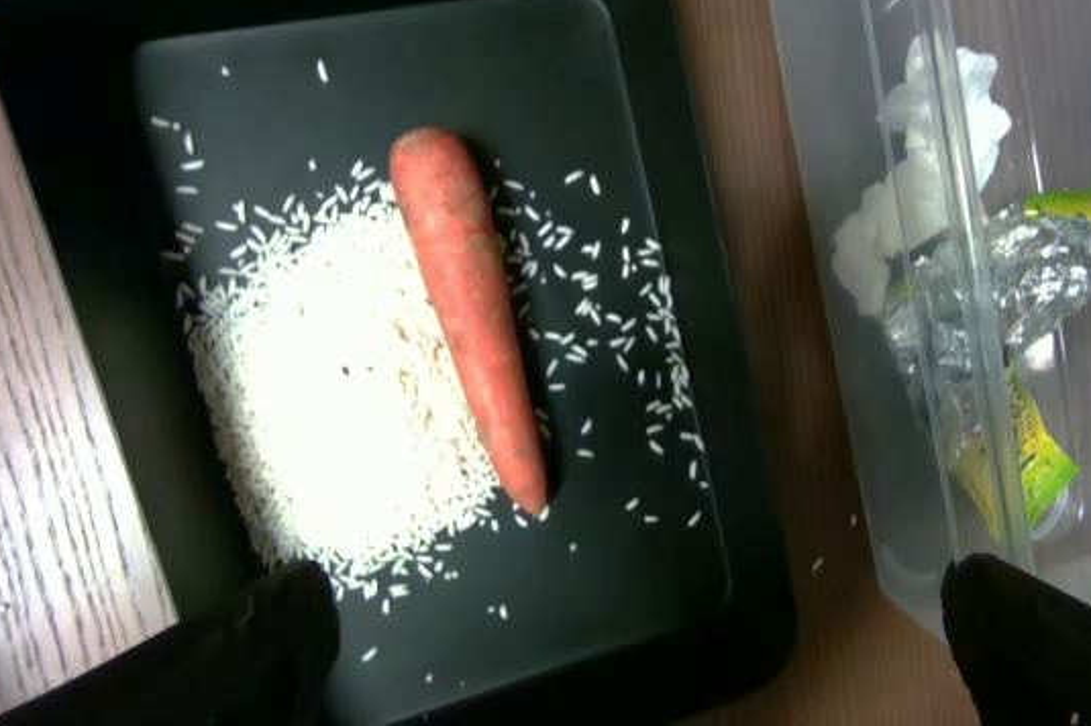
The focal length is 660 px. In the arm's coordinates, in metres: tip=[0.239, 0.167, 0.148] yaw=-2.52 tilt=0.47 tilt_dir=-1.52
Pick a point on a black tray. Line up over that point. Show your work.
Black tray: pixel (645, 633)
Where the gripper would land: (526, 431)
Offset right in the picture ≈ 0.049 m
Offset up in the picture ≈ -0.088 m
Picture right, in the arm's axes = (cos(yaw), sin(yaw)) = (cos(-2.52), sin(-2.52)) = (-0.813, -0.582)
Picture up, in the arm's axes = (-sin(yaw), cos(yaw)) = (0.582, -0.813)
Move = offset right · picture right + offset up · picture up = 0.049 · (-0.813, -0.582) + (-0.088) · (0.582, -0.813) = (-0.091, 0.043) m
New position = tip + move = (0.239, 0.167) + (-0.091, 0.043) = (0.148, 0.210) m
Distance to move = √((-0.091)² + 0.043²) = 0.101 m
Lined up already (within 0.02 m)? 0.101 ≥ 0.02, so no
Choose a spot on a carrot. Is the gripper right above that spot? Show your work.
Carrot: pixel (433, 168)
Where the gripper would land: (526, 431)
Offset right in the picture ≈ -0.030 m
Offset up in the picture ≈ 0.088 m
Picture right, in the arm's axes = (cos(yaw), sin(yaw)) = (cos(-2.52), sin(-2.52)) = (-0.813, -0.582)
Picture up, in the arm's axes = (-sin(yaw), cos(yaw)) = (0.582, -0.813)
Move = offset right · picture right + offset up · picture up = -0.030 · (-0.813, -0.582) + 0.088 · (0.582, -0.813) = (0.076, -0.054) m
New position = tip + move = (0.239, 0.167) + (0.076, -0.054) = (0.315, 0.113) m
Distance to move = √(0.076² + (-0.054)²) = 0.093 m
Lined up (within 0.02 m)? 0.093 ≥ 0.02, so no
